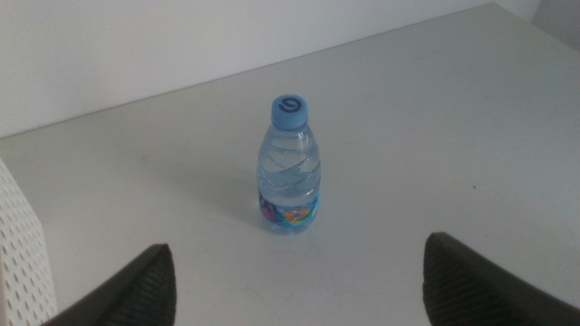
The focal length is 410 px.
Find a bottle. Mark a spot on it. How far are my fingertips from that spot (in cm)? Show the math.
Where the fingertips would meet: pixel (307, 263), depth ≈ 11.9 cm
Bottle: pixel (290, 167), depth ≈ 35.9 cm
Forward = object depth - fingertip depth = 35.9 - 11.9 = 24.0 cm
Right of the fingertips ≈ -0.7 cm
Down from the fingertips ≈ -2.6 cm
Distance = sqrt(forward^2 + right^2 + down^2) = sqrt(24.0^2 + (-0.7)^2 + (-2.6)^2) = 24.2 cm
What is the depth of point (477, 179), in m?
0.50
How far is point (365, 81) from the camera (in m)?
0.63
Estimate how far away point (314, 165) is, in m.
0.38
